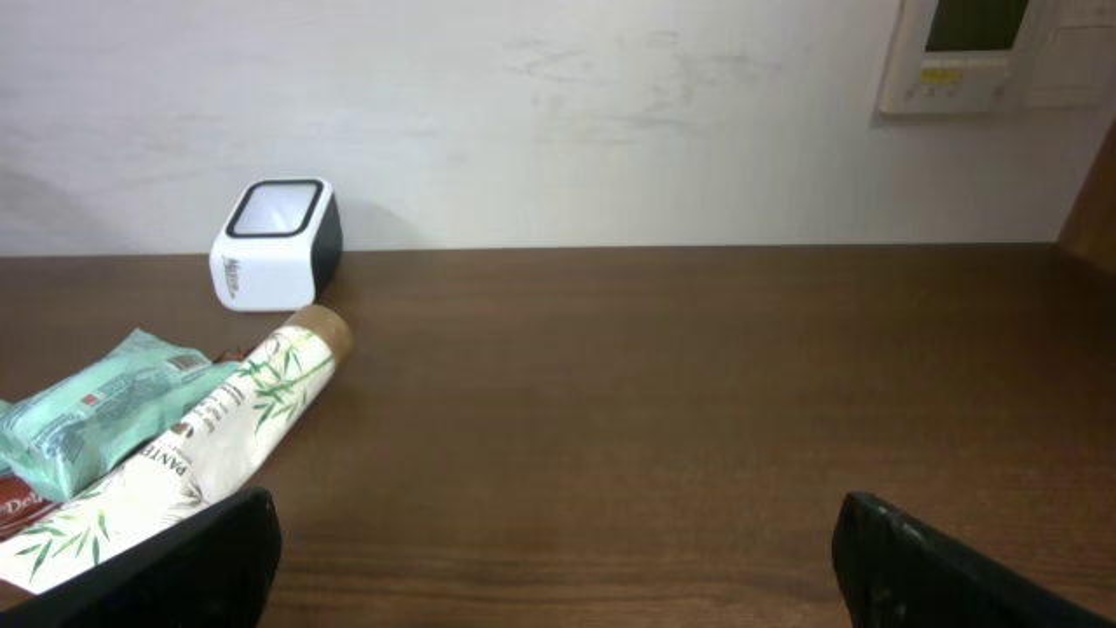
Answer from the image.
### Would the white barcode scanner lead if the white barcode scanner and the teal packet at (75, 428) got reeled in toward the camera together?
no

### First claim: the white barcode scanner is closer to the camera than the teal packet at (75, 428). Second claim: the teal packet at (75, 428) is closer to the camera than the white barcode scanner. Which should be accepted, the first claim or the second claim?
the second claim

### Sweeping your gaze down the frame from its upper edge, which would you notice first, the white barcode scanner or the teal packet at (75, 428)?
the white barcode scanner

